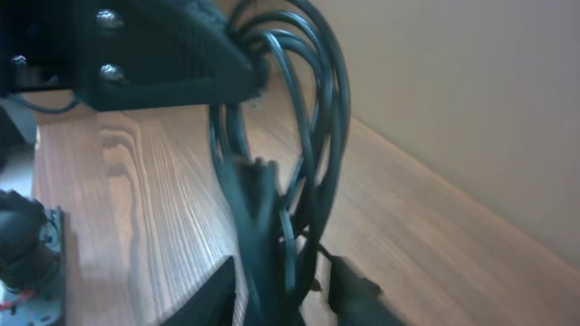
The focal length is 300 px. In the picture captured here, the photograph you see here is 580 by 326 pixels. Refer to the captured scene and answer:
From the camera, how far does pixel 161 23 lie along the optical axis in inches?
4.27

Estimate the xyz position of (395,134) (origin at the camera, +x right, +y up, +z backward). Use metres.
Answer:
(0.285, 0.073, -0.769)

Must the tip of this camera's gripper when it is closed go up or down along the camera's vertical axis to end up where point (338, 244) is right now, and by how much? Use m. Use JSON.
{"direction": "down", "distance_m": 0.113}

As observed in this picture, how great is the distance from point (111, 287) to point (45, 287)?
8.4 cm

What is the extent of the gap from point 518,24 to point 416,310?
482 mm

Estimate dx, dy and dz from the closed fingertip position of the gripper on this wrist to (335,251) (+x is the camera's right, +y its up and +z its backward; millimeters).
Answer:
(86, -121, -419)

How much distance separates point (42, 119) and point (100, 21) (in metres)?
0.920

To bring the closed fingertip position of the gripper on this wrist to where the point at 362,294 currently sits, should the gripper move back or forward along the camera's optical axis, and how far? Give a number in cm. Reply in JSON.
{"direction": "back", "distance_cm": 2.8}

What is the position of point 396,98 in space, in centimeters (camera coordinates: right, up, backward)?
(27.3, 16.0, -72.9)

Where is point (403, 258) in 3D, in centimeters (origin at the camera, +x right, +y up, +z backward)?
(20.2, -16.6, -50.6)

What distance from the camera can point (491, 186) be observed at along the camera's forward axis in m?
0.594

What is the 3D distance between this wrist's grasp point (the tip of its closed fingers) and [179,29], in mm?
94

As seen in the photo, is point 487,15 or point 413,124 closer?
point 487,15

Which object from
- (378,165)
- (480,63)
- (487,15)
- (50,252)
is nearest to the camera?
(50,252)

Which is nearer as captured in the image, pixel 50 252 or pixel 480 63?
pixel 50 252

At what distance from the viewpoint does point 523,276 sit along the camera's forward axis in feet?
1.586

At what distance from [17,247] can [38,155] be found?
0.441 m

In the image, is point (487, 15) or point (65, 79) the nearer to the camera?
point (65, 79)

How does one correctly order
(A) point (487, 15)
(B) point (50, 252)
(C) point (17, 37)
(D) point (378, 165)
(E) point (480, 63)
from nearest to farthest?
(C) point (17, 37)
(B) point (50, 252)
(A) point (487, 15)
(E) point (480, 63)
(D) point (378, 165)

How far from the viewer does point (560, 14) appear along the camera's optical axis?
428mm

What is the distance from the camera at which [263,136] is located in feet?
2.571

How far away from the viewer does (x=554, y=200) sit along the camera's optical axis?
50.8cm

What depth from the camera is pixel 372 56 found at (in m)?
0.751

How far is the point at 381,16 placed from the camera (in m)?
0.689

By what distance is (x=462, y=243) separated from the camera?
53.2 cm

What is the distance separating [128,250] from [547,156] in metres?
0.738

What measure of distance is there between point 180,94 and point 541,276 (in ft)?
2.070
